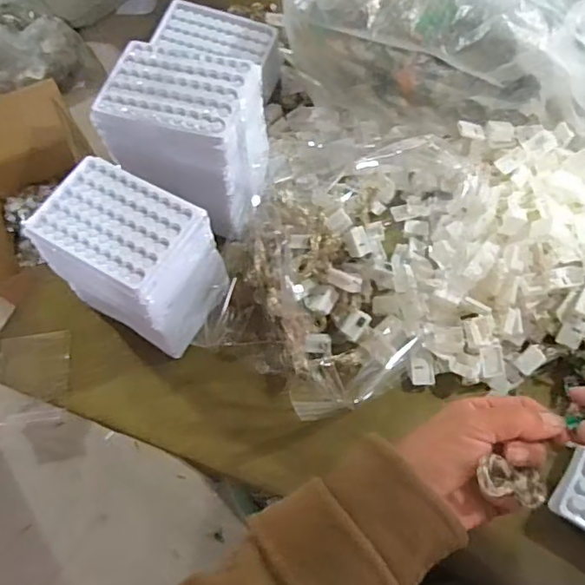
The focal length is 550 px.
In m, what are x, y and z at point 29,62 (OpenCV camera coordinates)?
(-0.750, -0.653, 1.577)

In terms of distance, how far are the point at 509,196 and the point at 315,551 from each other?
0.367 metres

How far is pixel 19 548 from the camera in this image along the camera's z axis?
109.8cm

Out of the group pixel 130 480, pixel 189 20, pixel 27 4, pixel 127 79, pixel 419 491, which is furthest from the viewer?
pixel 27 4

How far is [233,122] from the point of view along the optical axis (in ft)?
1.528

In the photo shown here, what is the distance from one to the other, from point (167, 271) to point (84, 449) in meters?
0.975

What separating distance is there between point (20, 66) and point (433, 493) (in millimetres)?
1698

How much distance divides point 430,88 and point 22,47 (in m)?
1.430

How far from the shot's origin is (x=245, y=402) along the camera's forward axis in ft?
1.672

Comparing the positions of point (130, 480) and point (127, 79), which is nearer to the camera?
point (127, 79)

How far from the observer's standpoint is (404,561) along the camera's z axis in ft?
1.089

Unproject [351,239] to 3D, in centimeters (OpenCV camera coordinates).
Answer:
(5.5, -5.0, 51.8)

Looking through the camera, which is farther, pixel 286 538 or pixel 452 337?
pixel 452 337

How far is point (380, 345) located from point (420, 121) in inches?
9.19

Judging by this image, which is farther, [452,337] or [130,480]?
[130,480]

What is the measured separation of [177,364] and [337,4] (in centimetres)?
36.7

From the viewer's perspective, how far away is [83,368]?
1.788ft

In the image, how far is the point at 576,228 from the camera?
495 mm

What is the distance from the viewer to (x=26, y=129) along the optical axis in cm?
133.2

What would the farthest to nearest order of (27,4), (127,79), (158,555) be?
(27,4) > (158,555) > (127,79)

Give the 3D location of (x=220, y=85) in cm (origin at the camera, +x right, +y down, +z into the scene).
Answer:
(-6.2, -17.7, 47.4)

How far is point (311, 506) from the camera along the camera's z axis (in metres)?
0.340

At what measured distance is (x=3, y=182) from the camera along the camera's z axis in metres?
1.375
